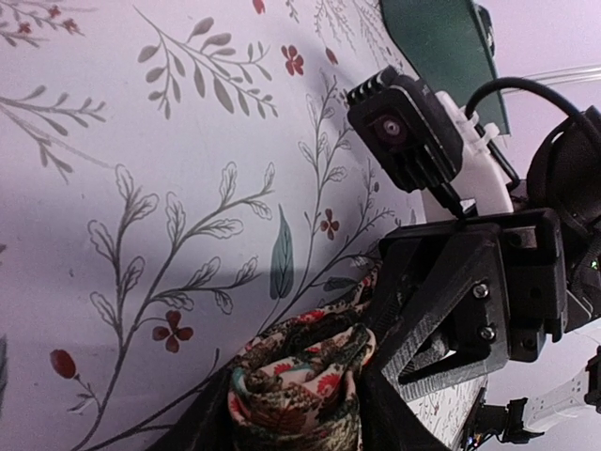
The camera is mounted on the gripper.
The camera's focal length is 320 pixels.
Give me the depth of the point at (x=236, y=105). 10.9 cm
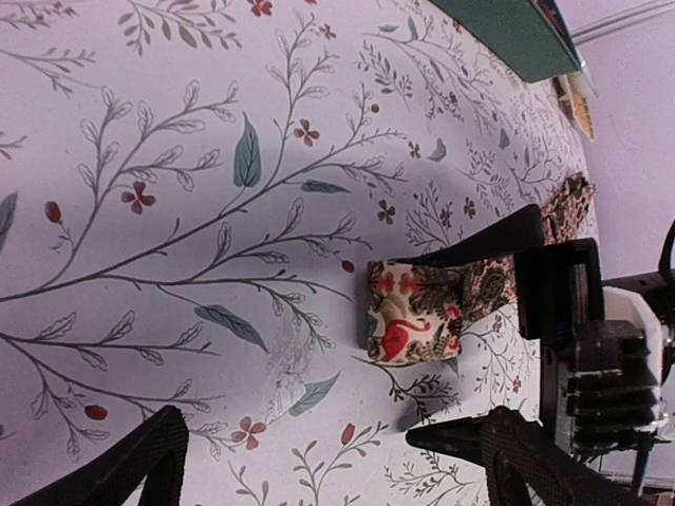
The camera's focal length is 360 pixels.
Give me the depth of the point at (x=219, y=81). 14.3 cm
